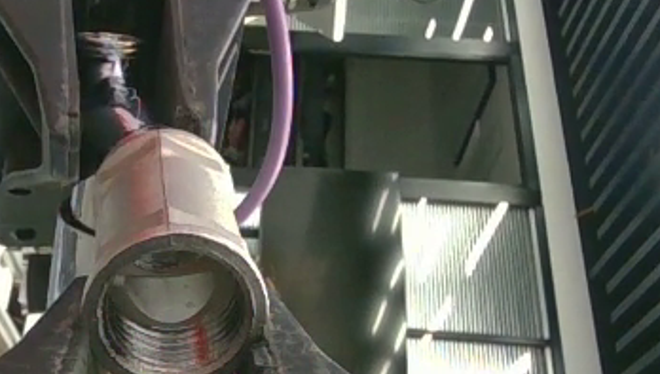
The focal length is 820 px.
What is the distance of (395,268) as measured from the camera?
15.517 ft

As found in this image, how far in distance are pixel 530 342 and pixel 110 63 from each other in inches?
172.87

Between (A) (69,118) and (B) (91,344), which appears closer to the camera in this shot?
(B) (91,344)

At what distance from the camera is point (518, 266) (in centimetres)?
452.2

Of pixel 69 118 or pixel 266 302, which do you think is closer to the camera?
pixel 266 302

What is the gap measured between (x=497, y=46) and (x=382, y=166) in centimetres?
91.6

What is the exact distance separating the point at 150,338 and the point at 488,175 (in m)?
4.731

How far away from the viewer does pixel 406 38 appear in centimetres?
482.7

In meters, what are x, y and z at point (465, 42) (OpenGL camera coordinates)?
(0.730, 0.806, -4.818)

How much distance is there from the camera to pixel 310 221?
4820 millimetres

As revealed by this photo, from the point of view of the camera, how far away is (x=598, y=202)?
4403 millimetres

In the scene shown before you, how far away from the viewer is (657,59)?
13.196 ft

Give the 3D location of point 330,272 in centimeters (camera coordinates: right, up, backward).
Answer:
(-1.3, -48.3, -470.7)

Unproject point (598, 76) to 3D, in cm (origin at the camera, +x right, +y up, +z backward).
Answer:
(133.0, 55.8, -448.9)

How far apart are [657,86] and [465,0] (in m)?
1.261

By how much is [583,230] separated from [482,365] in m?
0.852

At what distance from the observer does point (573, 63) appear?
15.507 ft

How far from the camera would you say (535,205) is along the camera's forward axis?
4553 mm

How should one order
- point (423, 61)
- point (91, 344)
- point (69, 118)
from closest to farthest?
point (91, 344)
point (69, 118)
point (423, 61)

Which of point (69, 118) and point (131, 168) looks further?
point (69, 118)

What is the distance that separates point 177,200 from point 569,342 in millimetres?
4317

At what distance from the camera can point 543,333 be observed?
4375 mm

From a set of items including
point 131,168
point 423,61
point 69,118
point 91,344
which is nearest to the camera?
point 91,344
